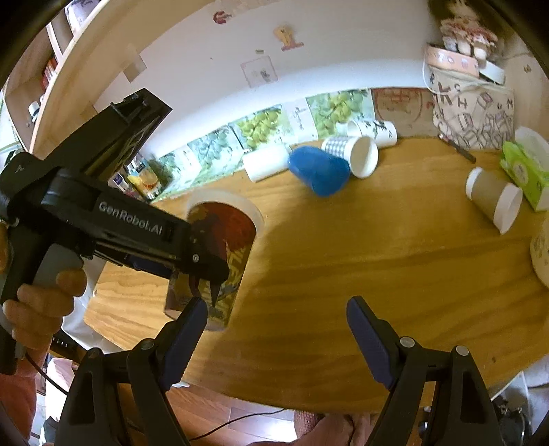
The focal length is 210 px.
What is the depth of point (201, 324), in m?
0.098
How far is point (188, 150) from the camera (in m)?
0.556
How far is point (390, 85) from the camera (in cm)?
33.4
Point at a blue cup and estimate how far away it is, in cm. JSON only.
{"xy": [319, 170], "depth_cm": 29.7}
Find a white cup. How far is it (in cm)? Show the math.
Location: (266, 163)
Opposite edges: (262, 147), (274, 175)
Size in the image = √((274 − 262)² + (175 − 147)²) = 30 px
Physical size ≈ 5.9 cm
Distance from the camera = focal length × physical size / size in the image = 210 × 5.9 / 30 = 41.3 cm
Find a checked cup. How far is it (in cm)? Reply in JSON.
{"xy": [352, 154], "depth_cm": 28.9}
